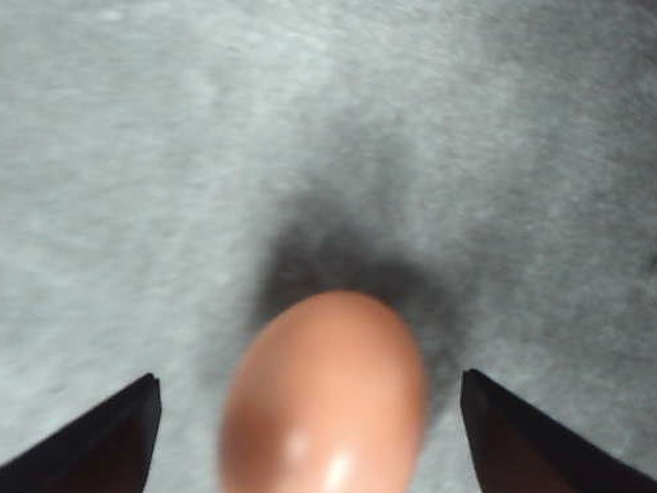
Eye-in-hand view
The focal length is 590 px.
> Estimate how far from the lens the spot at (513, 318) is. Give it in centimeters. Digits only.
14.5
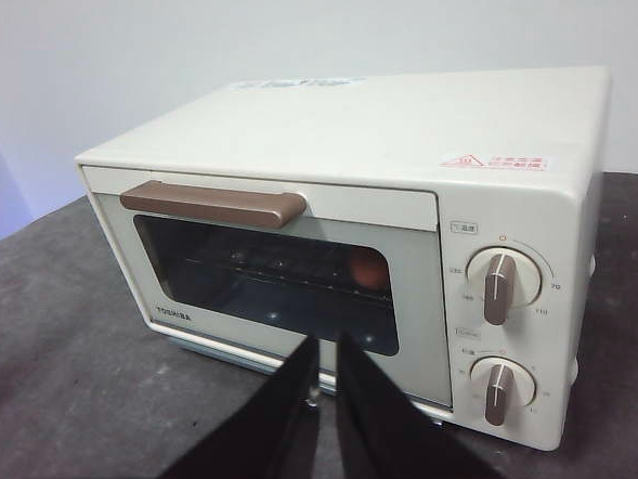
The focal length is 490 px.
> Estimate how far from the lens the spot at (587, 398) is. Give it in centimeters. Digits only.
35.8
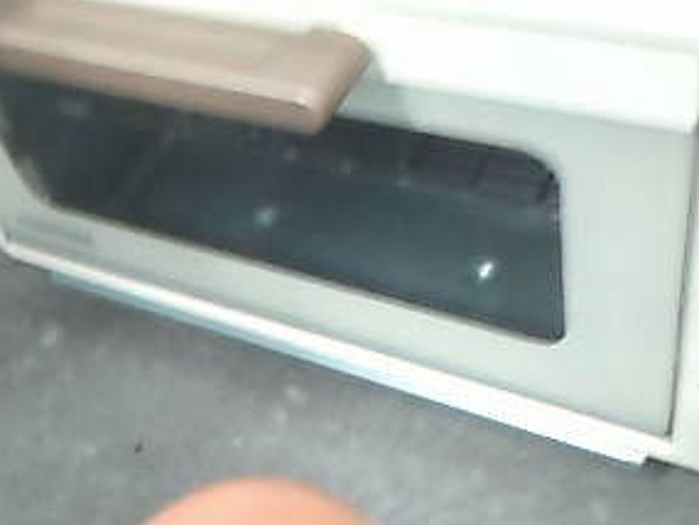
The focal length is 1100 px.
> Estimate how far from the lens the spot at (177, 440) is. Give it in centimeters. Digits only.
44.8
